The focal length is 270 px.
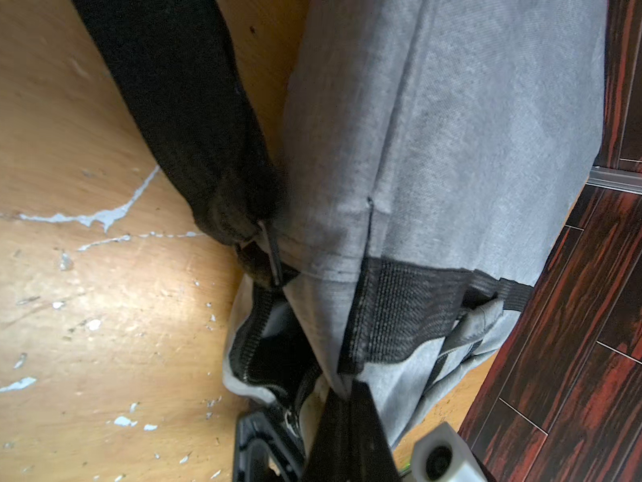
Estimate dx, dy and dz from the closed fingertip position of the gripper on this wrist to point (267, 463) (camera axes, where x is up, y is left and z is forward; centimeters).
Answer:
(-7.2, 3.8, 6.6)

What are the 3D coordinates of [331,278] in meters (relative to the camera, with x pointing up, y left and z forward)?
(-0.011, -0.004, 0.083)

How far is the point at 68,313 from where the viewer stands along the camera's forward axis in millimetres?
116

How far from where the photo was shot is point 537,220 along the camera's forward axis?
7.90 inches

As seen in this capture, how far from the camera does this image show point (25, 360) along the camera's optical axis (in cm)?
11.4

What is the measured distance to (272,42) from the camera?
0.124 m

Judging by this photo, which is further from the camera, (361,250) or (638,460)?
(638,460)

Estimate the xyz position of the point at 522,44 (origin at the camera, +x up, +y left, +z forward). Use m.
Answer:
(0.079, -0.086, 0.109)

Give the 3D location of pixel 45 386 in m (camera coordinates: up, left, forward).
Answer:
(-0.057, 0.115, 0.121)

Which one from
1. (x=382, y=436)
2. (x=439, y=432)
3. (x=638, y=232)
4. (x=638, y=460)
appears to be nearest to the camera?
(x=382, y=436)

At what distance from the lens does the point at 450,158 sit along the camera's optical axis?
0.090 meters

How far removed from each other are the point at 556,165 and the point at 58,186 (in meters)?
0.281

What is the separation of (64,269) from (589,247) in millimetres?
953

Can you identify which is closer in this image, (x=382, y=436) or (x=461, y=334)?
(x=382, y=436)

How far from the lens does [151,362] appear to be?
144mm

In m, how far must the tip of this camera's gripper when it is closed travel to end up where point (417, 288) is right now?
0.045

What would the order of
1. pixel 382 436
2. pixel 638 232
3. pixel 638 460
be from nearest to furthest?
1. pixel 382 436
2. pixel 638 460
3. pixel 638 232

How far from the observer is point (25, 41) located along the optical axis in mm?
86

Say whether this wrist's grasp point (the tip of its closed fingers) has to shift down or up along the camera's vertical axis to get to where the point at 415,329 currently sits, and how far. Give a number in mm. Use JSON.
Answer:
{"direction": "up", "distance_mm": 19}

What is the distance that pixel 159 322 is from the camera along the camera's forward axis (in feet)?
0.456

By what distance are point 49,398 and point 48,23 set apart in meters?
0.134

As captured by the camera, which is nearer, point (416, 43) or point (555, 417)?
point (416, 43)

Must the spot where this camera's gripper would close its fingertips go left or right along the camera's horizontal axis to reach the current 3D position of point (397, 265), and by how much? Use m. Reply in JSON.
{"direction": "right", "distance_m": 0.020}

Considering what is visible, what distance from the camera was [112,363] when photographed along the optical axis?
0.436 ft

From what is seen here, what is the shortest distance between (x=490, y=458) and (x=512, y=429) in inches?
3.86

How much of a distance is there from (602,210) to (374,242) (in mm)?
902

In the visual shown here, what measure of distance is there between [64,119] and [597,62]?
317 millimetres
